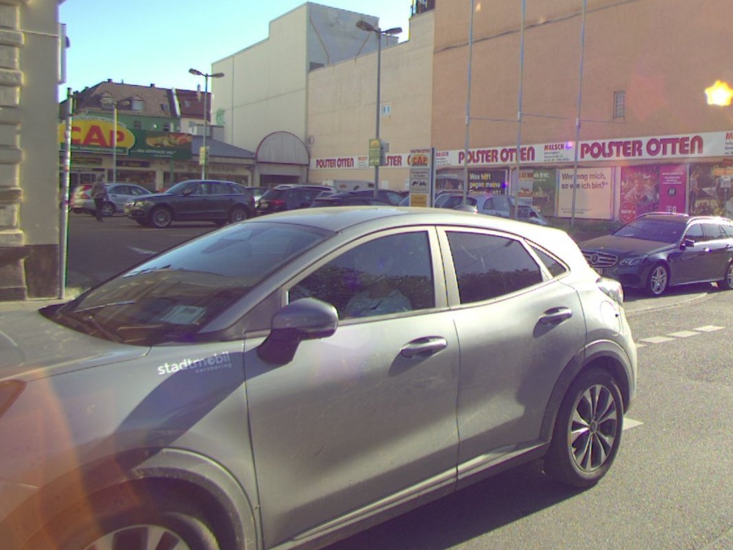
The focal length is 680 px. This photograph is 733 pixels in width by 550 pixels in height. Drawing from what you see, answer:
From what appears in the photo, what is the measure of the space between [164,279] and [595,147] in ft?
108

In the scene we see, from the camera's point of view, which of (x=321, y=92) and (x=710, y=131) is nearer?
(x=710, y=131)

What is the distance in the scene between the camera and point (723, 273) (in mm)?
13646

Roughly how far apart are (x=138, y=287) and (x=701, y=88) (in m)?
30.1

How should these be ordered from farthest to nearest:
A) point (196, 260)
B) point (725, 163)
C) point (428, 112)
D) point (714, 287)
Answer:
point (428, 112)
point (725, 163)
point (714, 287)
point (196, 260)

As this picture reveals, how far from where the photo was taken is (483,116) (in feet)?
134

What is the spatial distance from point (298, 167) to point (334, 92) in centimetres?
824

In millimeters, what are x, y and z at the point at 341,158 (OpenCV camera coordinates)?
(-1996, -9633, 57801)

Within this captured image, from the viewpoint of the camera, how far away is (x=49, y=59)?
980cm

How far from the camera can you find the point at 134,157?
180 ft

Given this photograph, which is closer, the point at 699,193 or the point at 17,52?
the point at 17,52

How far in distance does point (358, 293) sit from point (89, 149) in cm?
5143

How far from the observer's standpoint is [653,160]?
30.4 metres

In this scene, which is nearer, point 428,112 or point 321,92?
point 428,112

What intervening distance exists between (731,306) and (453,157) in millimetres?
33881

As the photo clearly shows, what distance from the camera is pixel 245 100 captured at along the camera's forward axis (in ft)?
253

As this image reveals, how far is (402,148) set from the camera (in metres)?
49.6

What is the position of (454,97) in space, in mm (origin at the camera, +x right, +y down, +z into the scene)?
(5757, -11166, 43430)

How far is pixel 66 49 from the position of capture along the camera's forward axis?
996 centimetres

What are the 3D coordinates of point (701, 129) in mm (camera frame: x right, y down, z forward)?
(14860, -6174, 28517)

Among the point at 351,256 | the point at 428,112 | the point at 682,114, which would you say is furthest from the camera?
the point at 428,112

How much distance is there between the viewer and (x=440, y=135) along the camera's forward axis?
147ft

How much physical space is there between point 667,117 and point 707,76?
8.11ft
